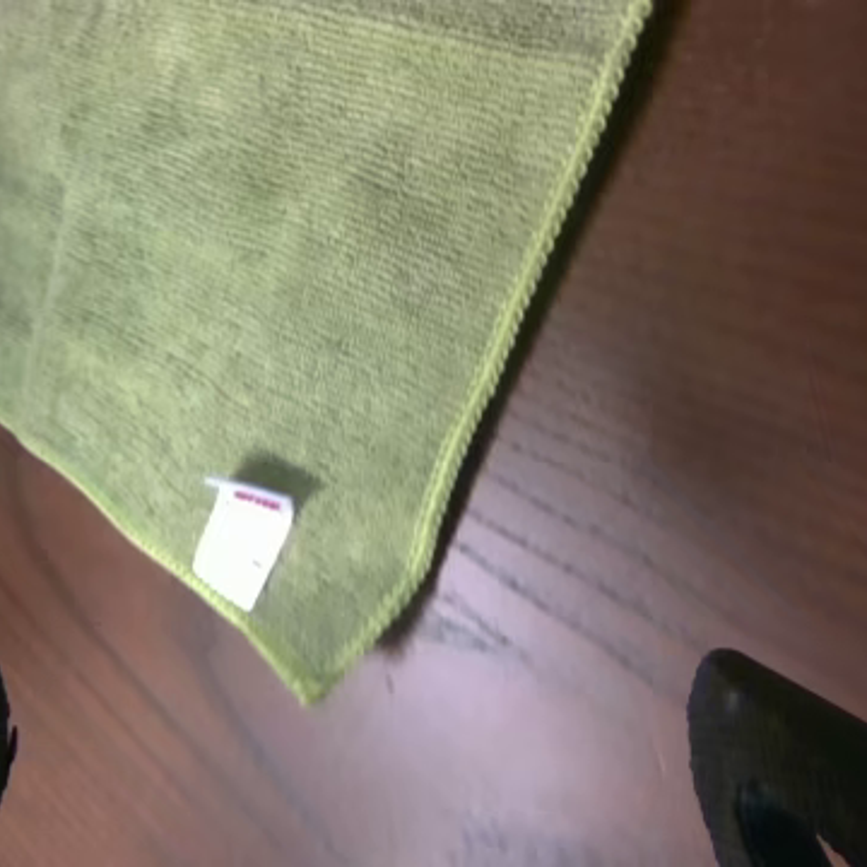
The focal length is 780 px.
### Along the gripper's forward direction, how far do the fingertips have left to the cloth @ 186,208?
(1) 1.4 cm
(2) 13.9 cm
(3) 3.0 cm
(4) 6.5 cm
2

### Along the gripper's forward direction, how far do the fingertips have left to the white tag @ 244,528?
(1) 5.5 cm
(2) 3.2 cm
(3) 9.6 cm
3

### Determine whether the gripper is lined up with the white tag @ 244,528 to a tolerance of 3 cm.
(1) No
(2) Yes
1

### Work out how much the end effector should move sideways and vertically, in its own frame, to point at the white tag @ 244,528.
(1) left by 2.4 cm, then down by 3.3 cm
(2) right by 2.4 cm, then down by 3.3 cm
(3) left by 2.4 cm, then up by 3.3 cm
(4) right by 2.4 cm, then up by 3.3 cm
1

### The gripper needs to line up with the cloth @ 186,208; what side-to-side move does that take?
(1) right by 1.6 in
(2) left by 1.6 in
2

